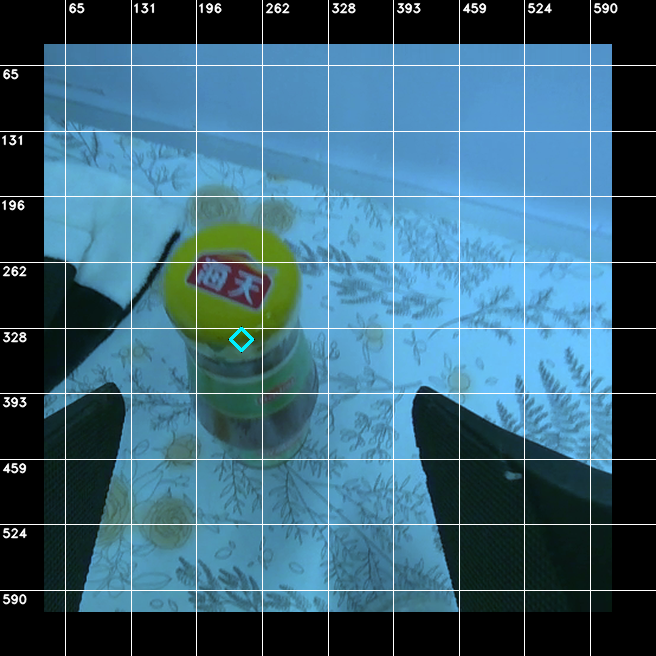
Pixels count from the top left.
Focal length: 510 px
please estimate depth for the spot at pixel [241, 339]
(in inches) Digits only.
4.6

